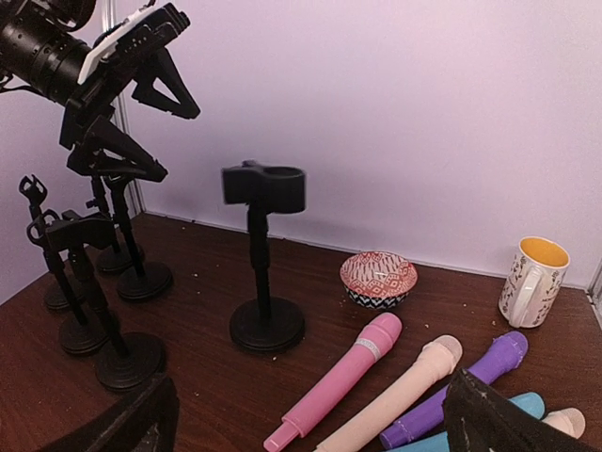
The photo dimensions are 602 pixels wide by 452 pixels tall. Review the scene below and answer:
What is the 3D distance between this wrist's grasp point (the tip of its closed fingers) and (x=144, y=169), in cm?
21.8

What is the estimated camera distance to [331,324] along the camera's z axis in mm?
451

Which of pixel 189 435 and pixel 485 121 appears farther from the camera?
pixel 485 121

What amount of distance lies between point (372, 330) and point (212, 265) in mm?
349

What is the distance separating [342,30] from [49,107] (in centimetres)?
67.9

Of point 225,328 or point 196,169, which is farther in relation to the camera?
point 196,169

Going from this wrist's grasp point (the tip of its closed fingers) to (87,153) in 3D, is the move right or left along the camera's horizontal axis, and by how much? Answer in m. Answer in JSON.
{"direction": "left", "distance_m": 0.171}

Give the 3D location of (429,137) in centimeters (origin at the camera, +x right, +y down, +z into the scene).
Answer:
(21.2, -14.9, 50.7)

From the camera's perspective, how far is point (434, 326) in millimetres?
431

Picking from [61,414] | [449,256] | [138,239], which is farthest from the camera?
[138,239]

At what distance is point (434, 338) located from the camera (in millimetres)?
409

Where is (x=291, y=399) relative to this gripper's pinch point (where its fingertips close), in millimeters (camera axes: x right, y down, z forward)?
(-19, 153, 245)

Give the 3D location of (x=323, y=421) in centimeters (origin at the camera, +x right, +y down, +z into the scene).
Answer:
(2.0, 22.0, 30.9)

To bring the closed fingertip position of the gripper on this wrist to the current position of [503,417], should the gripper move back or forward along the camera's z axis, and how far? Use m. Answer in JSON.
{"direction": "back", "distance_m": 0.034}

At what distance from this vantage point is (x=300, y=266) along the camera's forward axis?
588 mm

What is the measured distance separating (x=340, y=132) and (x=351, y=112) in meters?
0.042

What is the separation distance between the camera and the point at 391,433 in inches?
10.55

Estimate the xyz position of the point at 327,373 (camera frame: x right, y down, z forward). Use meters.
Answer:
(0.028, 0.188, 0.372)

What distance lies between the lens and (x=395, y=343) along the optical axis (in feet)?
1.345

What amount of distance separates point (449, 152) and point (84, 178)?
845 mm

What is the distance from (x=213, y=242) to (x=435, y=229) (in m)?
0.459

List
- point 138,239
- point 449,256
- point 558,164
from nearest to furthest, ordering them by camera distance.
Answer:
point 558,164
point 449,256
point 138,239

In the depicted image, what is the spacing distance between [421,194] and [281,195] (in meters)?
0.331

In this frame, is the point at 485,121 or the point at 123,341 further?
the point at 485,121

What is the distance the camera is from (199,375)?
1.207ft

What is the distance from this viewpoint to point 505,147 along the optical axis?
0.457 m

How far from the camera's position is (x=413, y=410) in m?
0.290
